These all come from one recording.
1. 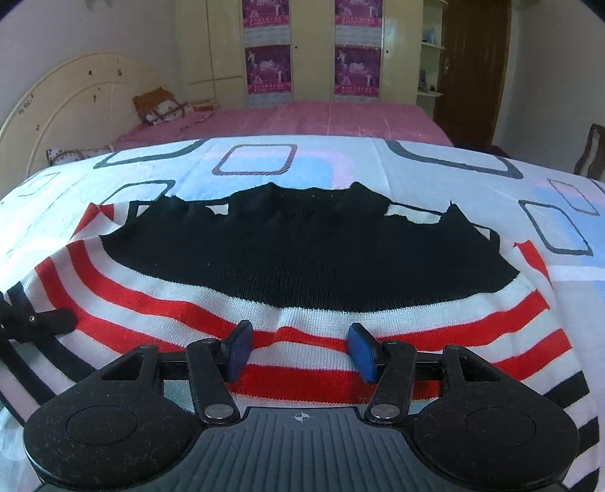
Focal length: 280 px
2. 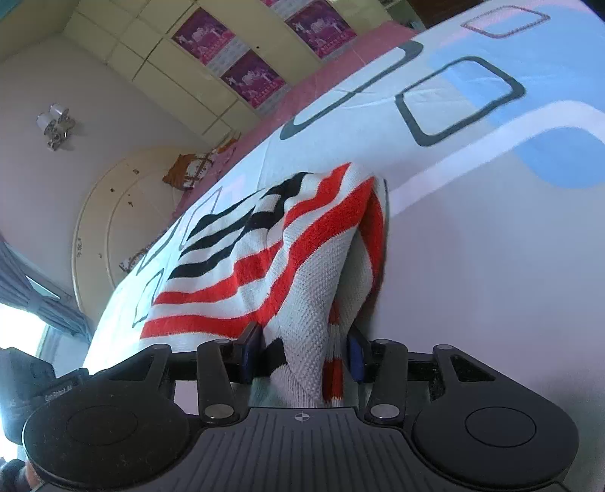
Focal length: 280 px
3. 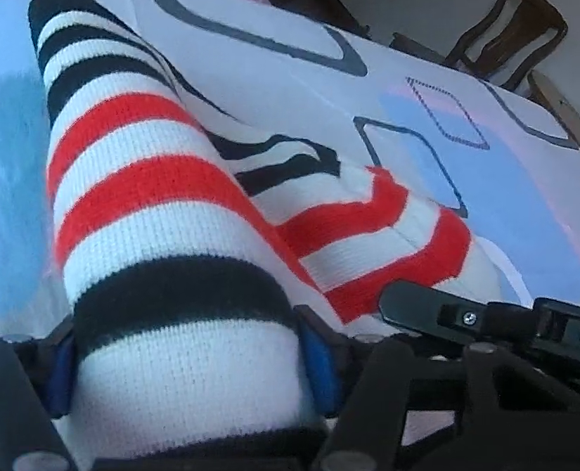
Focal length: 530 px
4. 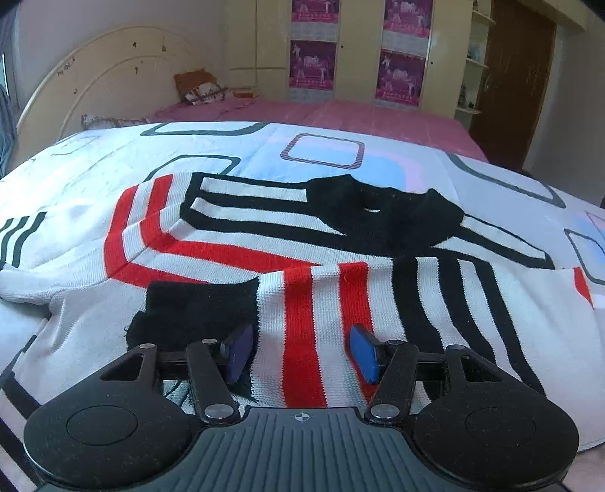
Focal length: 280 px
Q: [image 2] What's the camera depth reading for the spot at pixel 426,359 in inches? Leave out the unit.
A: 3.2
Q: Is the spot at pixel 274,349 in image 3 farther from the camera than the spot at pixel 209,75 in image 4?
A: No
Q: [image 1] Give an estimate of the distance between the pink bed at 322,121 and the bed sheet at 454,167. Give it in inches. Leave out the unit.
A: 41.6
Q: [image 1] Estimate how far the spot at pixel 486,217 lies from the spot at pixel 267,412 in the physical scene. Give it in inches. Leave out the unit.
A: 12.1
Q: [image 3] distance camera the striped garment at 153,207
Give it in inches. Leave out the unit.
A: 5.2
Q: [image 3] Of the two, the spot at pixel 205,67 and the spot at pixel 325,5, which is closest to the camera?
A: spot at pixel 205,67
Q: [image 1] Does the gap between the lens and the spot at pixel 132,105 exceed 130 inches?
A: No
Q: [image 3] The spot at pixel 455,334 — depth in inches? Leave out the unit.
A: 7.6
